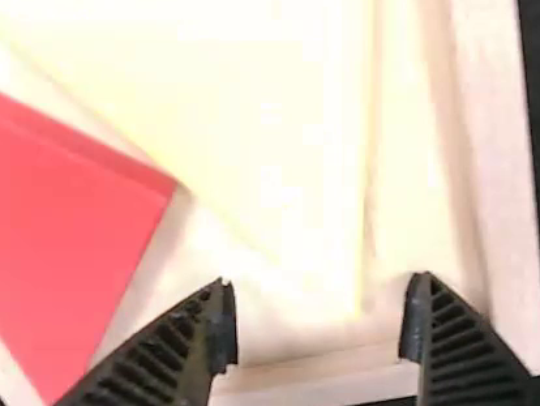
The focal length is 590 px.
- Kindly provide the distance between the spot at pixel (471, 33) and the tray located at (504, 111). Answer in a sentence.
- The distance is about 16 millimeters.
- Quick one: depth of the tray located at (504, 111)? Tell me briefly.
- About 109 millimeters.
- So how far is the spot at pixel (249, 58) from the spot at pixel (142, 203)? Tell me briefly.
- Somewhere around 36 millimeters.
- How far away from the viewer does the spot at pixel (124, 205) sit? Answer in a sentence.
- It's 120 millimeters away.
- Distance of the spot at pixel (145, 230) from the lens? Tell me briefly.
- Approximately 122 millimeters.
